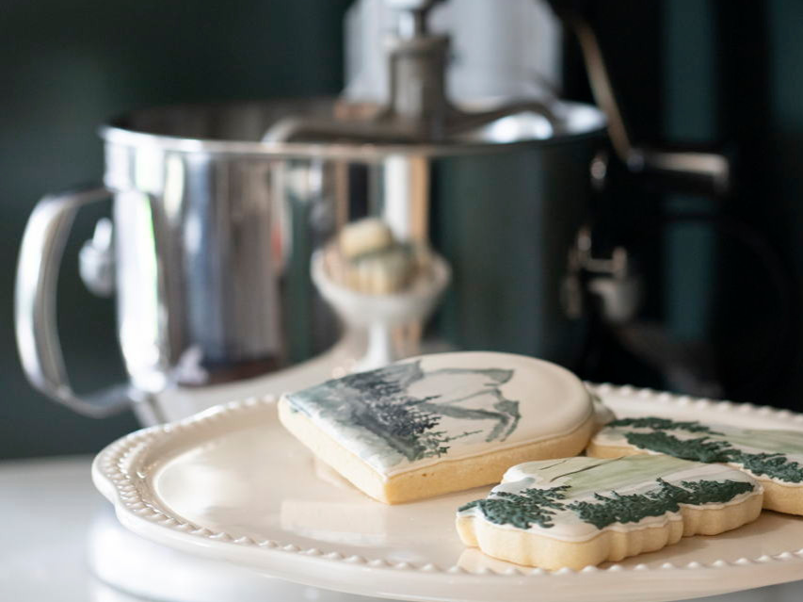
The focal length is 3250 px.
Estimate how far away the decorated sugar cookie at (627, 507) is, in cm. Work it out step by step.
Opposite edges: (457, 526), (763, 493)
Real size: about 9.1 cm
Size in the image = sqrt((763 - 457)^2 + (526 - 493)^2) = 308 px
Depth = focal length * real size / size in the image = 3250 * 9.1 / 308 = 96.0 cm
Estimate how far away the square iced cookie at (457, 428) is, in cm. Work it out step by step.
Opposite edges: (310, 452), (588, 389)
Real size: about 9.0 cm
Size in the image = sqrt((588 - 310)^2 + (452 - 389)^2) = 285 px
Depth = focal length * real size / size in the image = 3250 * 9.0 / 285 = 102.6 cm
